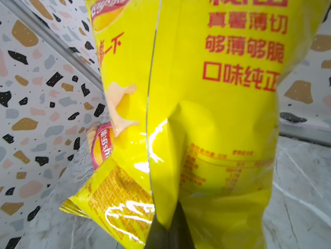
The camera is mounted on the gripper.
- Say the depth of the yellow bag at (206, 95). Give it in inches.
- Around 2.6 in
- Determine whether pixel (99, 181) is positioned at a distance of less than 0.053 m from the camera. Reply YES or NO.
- NO
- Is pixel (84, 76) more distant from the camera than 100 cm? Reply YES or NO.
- NO
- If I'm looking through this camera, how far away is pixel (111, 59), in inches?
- Around 3.5 in
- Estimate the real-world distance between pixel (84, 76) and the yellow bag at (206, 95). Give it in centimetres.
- Around 67.3 cm
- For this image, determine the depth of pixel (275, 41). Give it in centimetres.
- Around 5.9 cm
